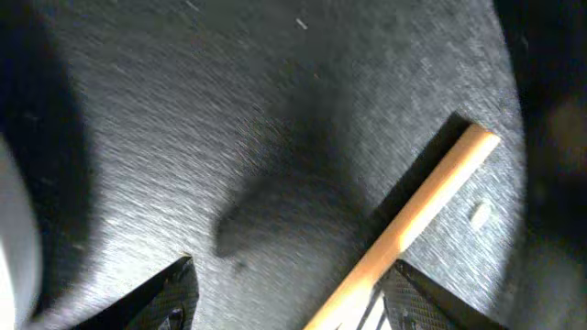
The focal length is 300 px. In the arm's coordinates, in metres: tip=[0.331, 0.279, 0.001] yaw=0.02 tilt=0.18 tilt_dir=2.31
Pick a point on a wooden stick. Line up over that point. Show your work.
Wooden stick: at (478, 141)
Where the gripper would land: (292, 262)
Gap right in the picture ≈ 0.051 m
Gap up in the picture ≈ 0.044 m
Picture right, in the arm's axes = (cos(yaw), sin(yaw)) = (cos(0.02), sin(0.02)) = (1.000, 0.020)
Picture up, in the arm's axes = (-sin(yaw), cos(yaw)) = (-0.020, 1.000)
Move = gap right × picture right + gap up × picture up = 0.051 × (1.000, 0.020) + 0.044 × (-0.020, 1.000) = (0.050, 0.045) m
Goal = tip + move = (0.331, 0.279) + (0.050, 0.045) = (0.381, 0.324) m
Distance to move = √(0.050² + 0.045²) = 0.067 m
Lined up to begin with (within 0.02 m)? 0.067 ≥ 0.02, so no
